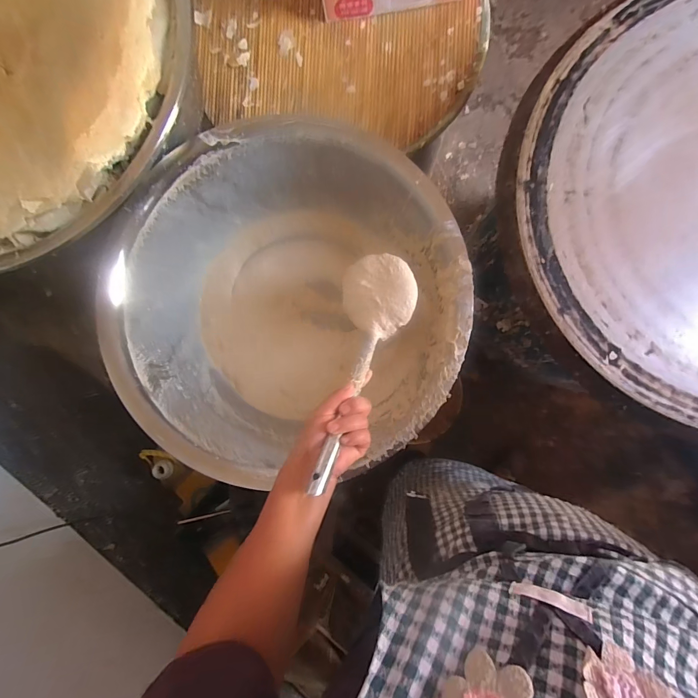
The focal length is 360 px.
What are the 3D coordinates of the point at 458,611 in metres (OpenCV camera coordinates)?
(0.061, 0.146, 0.200)

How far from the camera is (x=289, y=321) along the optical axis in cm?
72.1

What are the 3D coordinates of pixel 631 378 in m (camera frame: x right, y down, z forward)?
(0.367, 0.038, 0.468)

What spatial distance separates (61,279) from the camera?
4.104ft

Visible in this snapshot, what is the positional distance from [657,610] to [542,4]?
69.33 inches

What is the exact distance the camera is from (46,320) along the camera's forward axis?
47.65 inches

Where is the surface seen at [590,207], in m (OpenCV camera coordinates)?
(0.317, -0.185, 0.472)

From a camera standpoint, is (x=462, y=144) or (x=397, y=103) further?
(x=462, y=144)

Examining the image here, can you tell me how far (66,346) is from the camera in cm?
127.3

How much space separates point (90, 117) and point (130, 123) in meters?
0.046

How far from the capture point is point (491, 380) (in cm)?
117.1

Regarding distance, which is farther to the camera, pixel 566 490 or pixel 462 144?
pixel 462 144

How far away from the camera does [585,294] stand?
18.53 inches

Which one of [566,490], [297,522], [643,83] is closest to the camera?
[297,522]

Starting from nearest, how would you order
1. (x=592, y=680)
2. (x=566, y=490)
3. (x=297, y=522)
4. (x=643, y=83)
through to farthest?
(x=592, y=680) → (x=297, y=522) → (x=643, y=83) → (x=566, y=490)

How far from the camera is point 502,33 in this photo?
1.260 meters

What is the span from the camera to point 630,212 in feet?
1.533

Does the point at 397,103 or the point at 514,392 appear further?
the point at 514,392

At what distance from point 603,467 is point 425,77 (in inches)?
43.20

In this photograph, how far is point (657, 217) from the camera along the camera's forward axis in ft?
1.517

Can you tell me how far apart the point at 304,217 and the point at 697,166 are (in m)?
0.595

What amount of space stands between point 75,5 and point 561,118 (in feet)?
2.270

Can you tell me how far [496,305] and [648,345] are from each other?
0.290 m
